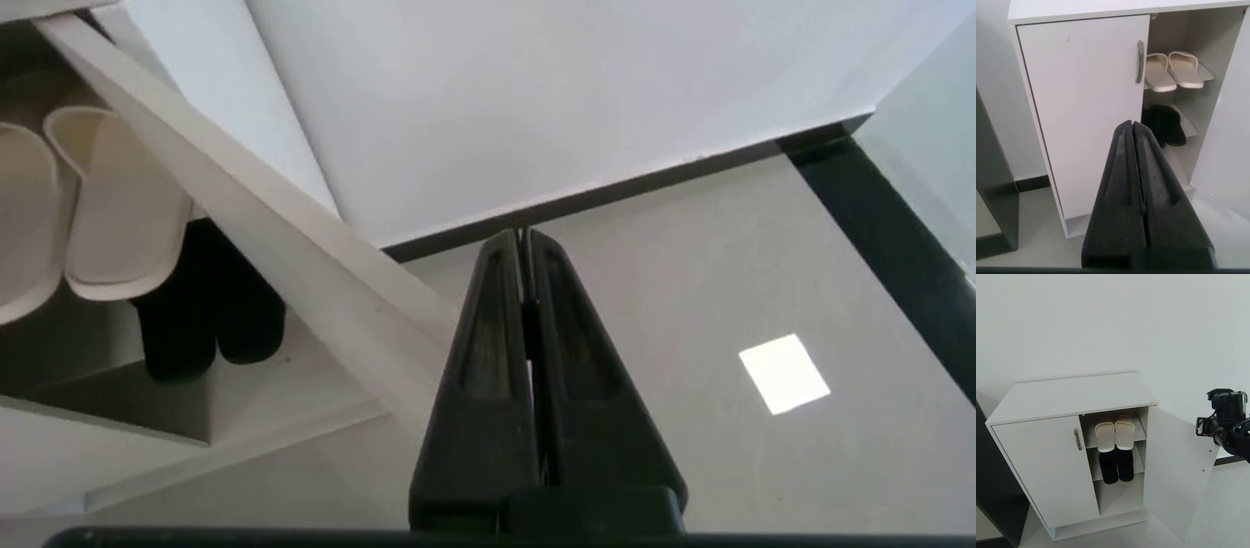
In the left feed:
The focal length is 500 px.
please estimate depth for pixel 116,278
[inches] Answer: around 14.0 inches
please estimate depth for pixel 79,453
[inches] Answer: around 22.9 inches
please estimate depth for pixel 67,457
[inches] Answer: around 22.7 inches
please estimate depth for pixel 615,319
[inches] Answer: around 41.3 inches
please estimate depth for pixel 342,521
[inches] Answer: around 34.6 inches
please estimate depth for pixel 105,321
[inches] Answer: around 24.2 inches
